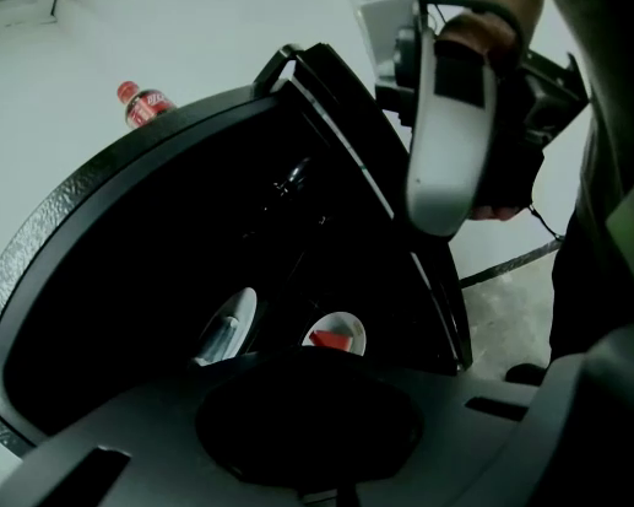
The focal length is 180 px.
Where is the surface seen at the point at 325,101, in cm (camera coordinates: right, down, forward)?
(1.4, -17.7, 18.2)

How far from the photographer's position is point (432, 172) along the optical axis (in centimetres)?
5.3

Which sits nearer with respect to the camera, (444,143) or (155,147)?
(444,143)

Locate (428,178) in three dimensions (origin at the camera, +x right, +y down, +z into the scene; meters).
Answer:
(0.036, -0.024, 0.054)

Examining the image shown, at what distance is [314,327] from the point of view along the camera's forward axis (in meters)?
0.387

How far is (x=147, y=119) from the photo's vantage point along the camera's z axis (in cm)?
12.6

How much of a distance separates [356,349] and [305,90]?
385 mm

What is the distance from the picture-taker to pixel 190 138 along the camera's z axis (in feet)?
0.291

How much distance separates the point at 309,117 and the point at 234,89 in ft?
0.292

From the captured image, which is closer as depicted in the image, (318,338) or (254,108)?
(254,108)

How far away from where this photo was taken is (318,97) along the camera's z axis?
0.181 m

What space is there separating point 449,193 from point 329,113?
21.0cm

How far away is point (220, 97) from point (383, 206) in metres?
0.235

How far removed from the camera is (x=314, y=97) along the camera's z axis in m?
0.184

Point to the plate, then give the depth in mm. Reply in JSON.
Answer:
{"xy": [336, 322], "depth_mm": 369}

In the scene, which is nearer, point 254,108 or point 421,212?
point 421,212

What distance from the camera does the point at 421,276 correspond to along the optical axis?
34.0cm

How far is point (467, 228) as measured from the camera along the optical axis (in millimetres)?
628
